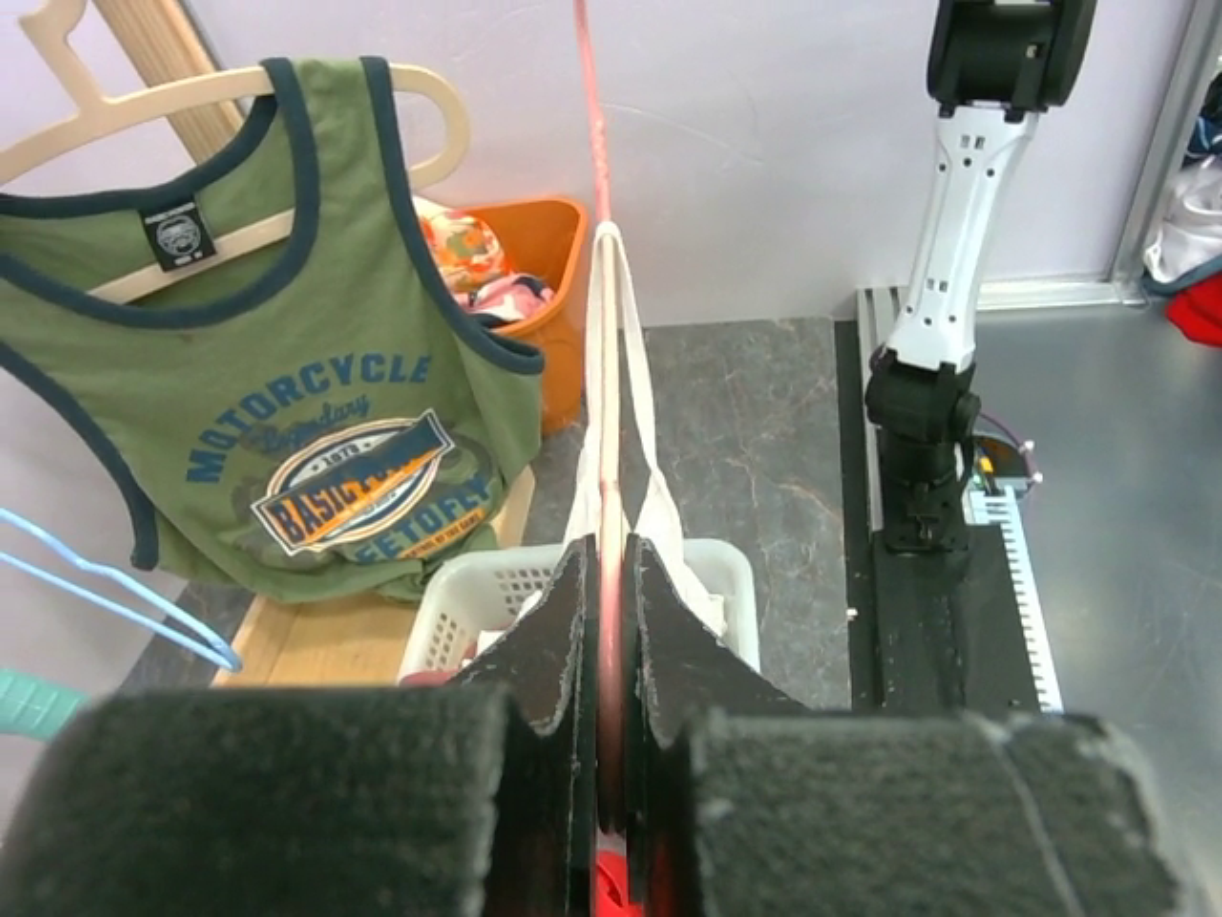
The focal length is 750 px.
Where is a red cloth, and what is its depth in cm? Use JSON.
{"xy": [1194, 310], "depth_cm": 78.1}
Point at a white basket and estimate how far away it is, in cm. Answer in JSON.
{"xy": [478, 593], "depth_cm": 63.5}
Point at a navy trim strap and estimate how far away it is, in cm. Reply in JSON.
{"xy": [510, 354], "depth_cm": 63.9}
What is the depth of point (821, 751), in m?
0.03
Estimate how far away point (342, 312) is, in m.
0.58
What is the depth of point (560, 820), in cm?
5.7
